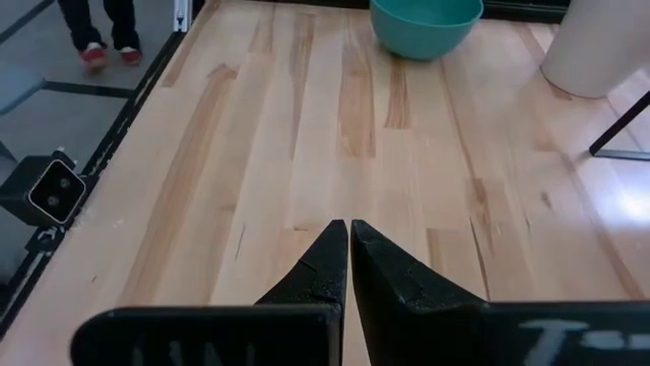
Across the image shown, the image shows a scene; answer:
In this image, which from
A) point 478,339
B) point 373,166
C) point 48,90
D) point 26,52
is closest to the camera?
point 478,339

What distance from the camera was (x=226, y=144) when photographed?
357 mm

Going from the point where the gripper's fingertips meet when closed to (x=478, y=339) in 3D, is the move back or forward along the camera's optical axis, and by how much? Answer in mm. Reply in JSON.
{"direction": "back", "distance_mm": 70}

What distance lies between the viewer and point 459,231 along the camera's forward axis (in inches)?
12.01

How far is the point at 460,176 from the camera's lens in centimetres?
34.5

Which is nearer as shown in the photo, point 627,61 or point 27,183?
point 27,183

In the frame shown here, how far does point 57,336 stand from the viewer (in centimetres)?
23.9

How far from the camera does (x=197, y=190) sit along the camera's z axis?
31.9 centimetres

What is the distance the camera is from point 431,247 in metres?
0.29

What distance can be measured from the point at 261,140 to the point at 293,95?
0.09 metres

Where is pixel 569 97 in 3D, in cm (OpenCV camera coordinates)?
(32.8, -11.5, 43.4)

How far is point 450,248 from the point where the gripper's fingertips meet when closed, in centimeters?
21.6

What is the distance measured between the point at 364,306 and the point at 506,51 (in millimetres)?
538

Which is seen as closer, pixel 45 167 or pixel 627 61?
pixel 45 167

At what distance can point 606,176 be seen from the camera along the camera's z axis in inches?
13.89

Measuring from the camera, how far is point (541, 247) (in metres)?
0.30

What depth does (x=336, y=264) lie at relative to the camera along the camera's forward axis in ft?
0.24

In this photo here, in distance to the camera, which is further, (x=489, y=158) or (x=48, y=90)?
(x=48, y=90)

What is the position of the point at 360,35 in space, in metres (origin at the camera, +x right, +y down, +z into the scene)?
(0.059, -0.226, 0.503)

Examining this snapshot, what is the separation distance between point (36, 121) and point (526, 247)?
1.95 metres

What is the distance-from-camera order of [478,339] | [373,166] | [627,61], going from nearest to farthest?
[478,339]
[373,166]
[627,61]

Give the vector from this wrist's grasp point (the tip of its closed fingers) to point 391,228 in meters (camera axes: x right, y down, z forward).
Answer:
(0.054, 0.022, 0.195)

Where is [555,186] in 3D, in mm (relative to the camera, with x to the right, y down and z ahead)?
(243, 3, 341)

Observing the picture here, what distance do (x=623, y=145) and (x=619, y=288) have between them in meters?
0.20

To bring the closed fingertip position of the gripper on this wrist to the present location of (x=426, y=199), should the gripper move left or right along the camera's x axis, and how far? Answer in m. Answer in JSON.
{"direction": "right", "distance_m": 0.092}

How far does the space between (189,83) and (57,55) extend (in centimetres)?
202.6

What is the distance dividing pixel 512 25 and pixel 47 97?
6.505 ft
